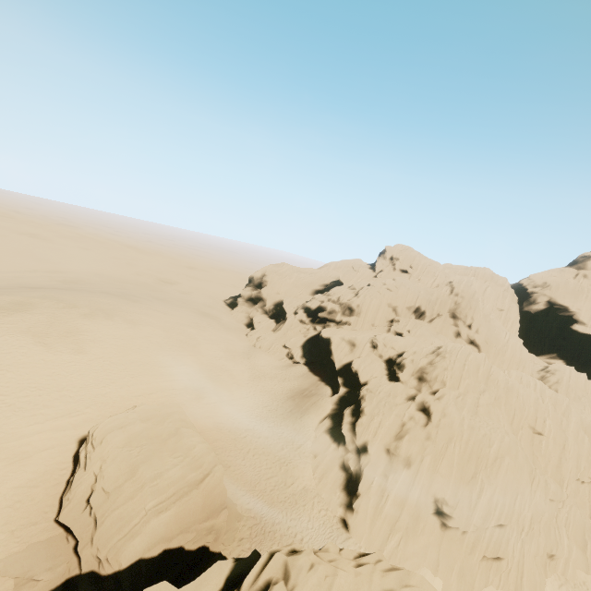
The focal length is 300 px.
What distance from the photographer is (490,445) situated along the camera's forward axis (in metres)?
24.9

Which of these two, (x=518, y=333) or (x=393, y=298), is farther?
(x=518, y=333)

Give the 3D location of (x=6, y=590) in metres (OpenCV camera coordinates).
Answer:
(-13.52, 13.82, 13.84)

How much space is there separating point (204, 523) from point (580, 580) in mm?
34883

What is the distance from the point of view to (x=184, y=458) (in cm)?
1972

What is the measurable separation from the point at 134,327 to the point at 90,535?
26.0 meters

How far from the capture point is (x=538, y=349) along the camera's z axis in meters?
59.3

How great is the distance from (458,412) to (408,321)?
77.0 feet

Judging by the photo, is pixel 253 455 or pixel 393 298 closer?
pixel 253 455

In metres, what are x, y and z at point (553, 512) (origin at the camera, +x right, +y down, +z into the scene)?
(24.87, 20.95, 28.47)

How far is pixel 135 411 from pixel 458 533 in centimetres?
2571

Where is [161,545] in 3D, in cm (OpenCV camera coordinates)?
(-718, 1335, 1580)

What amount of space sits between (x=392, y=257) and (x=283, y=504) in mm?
52702

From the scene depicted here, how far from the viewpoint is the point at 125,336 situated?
3478cm

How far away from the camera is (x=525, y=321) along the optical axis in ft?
201

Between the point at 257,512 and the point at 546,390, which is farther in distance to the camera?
the point at 546,390

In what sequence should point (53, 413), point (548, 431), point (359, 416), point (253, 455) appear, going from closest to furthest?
point (53, 413), point (253, 455), point (359, 416), point (548, 431)

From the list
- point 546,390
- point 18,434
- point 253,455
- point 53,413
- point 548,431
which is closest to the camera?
point 18,434

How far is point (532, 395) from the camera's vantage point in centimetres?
3741

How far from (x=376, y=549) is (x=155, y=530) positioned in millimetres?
15442

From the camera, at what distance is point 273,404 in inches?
1454

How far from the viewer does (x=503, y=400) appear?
33.9 m

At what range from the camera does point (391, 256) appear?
64.7 meters
